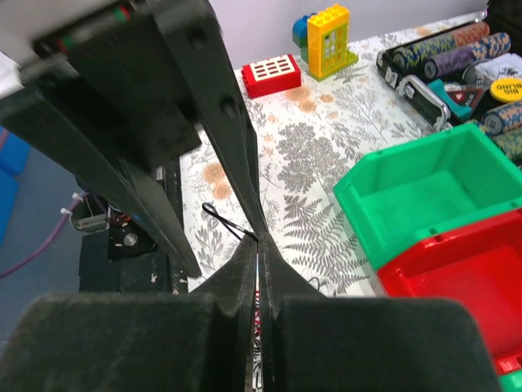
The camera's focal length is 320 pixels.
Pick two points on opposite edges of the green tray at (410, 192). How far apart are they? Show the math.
Real size ≈ 18.4 cm
Opposite edges: (349, 222), (502, 154)
Size in pixels = √((502 - 349)² + (222 - 154)²) = 167 px
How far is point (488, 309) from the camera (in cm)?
33.9
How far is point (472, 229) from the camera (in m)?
0.310
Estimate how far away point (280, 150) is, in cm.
51.1
